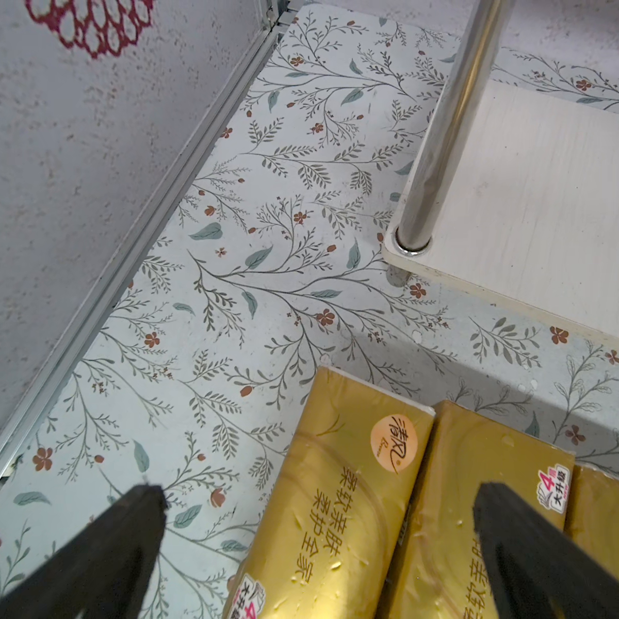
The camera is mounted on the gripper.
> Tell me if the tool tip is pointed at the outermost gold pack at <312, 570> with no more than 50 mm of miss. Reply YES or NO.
NO
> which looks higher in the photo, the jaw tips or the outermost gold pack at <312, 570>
The jaw tips are higher in the photo.
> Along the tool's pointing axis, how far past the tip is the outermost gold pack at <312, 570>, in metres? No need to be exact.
Along the tool axis, the outermost gold pack at <312, 570> sits beyond the tool tip by 0.05 m.
